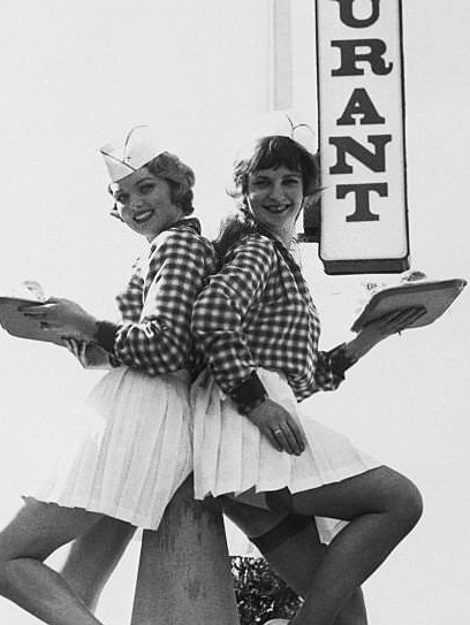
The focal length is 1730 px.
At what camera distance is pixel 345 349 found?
384 centimetres

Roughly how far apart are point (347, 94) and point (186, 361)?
179 cm

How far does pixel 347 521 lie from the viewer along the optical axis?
357 cm

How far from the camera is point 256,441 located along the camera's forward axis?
3.56 meters

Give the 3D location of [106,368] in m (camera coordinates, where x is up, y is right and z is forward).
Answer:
(-0.12, -0.28, 3.74)

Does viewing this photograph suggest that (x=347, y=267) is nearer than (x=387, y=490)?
No

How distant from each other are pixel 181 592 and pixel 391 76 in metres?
2.23

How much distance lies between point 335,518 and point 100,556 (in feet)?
1.69

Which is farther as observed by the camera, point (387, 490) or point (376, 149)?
point (376, 149)

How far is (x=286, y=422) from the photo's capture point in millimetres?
3518

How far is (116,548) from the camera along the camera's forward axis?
3716 mm

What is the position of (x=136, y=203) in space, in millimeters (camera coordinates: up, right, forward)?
(242, -218, 3820)

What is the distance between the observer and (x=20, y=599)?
3.50m

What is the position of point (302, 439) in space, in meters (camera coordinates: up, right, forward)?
(-0.26, 0.14, 3.52)

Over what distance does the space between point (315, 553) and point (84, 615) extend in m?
0.52

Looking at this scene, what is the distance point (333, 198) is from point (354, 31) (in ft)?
2.56

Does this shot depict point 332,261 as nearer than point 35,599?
No

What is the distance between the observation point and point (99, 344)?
3.66m

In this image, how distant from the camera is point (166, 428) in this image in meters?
3.64

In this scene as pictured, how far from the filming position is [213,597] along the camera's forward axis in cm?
360

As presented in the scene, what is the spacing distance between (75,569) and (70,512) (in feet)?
0.52
